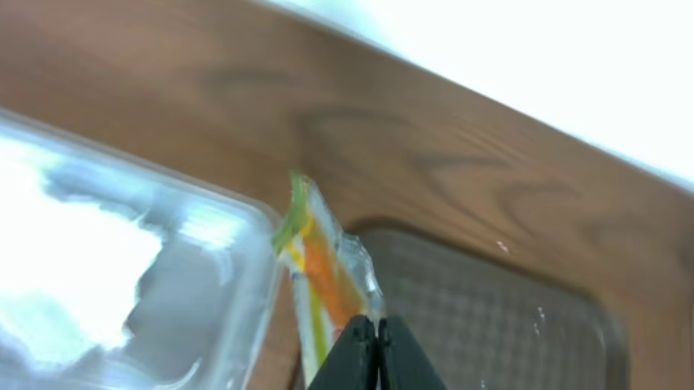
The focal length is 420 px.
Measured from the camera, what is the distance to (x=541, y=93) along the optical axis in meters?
0.404

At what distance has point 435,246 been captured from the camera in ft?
1.212

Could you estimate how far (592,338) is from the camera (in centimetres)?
38.7

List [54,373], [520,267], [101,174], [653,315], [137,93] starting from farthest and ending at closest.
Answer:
[653,315] > [520,267] > [137,93] > [101,174] > [54,373]

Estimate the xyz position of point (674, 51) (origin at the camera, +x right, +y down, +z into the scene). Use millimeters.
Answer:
(263, -116, 316)

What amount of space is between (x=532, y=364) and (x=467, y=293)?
86 millimetres

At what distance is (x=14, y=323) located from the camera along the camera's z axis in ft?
0.871

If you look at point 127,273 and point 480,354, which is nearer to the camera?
point 127,273

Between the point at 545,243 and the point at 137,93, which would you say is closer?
the point at 137,93

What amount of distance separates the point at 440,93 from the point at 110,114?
0.960ft

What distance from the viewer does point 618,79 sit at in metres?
0.360

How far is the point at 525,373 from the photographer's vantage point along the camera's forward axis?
35.9cm

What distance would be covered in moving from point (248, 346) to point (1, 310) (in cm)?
14.9

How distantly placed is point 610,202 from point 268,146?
1.217ft

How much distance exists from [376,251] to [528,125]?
228 mm

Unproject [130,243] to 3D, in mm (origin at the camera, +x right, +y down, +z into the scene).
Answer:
(-149, 33, 298)

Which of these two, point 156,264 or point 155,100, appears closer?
point 156,264

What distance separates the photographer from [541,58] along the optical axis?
36.4cm

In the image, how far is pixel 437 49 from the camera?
0.390 meters

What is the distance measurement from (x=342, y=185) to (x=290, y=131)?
64 millimetres

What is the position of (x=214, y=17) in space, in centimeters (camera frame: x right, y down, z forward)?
(-11.7, -15.7, 37.5)

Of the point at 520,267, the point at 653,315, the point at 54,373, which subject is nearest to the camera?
the point at 54,373

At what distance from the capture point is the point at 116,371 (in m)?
0.276
